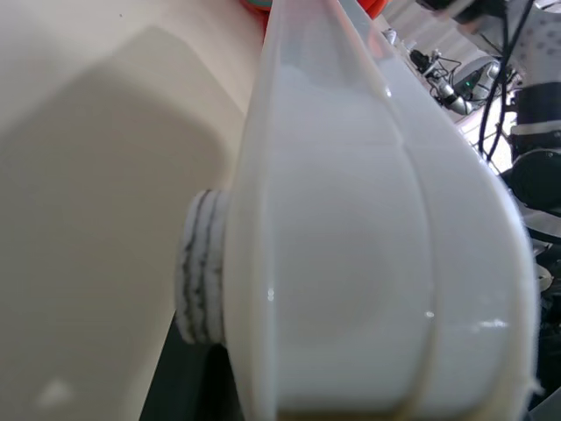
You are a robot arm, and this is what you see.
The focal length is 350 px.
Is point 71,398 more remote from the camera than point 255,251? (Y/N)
Y
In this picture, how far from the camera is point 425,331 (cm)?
6.0 centimeters
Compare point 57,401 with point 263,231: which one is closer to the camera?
Point 263,231
